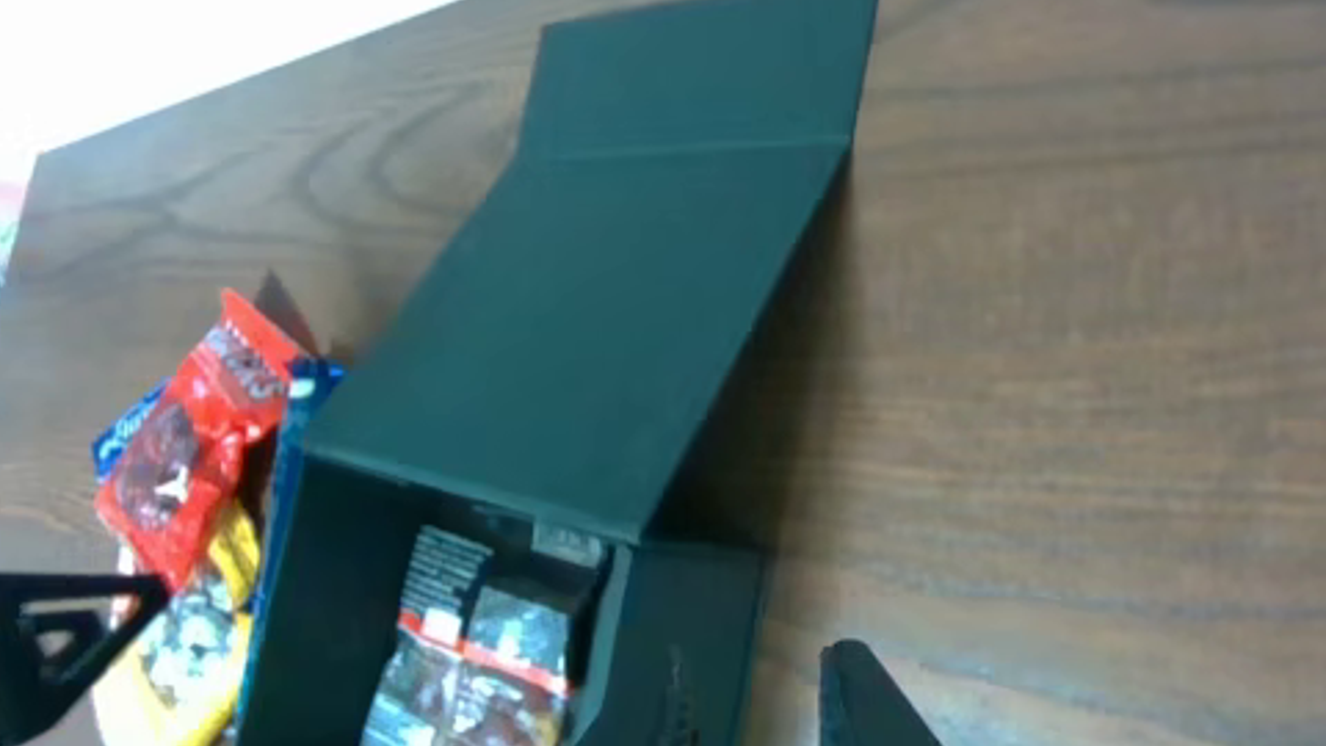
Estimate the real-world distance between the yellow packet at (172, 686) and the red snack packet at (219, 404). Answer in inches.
6.3
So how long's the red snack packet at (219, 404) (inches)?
6.1
